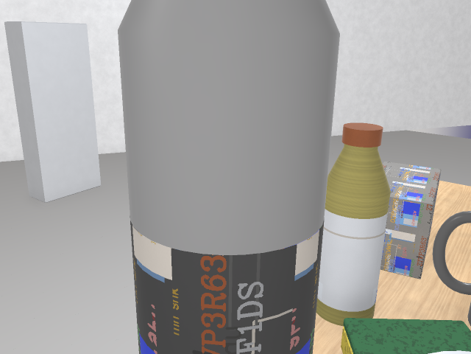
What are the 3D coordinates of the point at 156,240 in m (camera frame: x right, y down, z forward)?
(-0.031, 0.024, 0.166)

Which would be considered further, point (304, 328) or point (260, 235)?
point (304, 328)

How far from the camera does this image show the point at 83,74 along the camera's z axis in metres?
2.532

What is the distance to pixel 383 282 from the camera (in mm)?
429

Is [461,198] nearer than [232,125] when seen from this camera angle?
No

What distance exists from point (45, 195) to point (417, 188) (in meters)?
2.416

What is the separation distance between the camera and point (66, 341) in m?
1.384

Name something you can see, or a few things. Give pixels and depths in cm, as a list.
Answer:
- bottle (353,227): 33.4 cm

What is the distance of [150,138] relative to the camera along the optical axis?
153 mm

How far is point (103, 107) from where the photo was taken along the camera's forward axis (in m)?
3.429

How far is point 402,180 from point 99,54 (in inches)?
126.93

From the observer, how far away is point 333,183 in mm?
339

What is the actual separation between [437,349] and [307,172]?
21.5cm

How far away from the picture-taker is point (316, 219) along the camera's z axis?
0.570 feet

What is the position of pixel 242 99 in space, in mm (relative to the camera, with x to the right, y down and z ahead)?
(2, -25, 140)

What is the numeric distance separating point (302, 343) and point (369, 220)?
0.166 metres

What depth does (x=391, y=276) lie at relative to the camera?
43.8 cm

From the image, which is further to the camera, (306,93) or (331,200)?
(331,200)
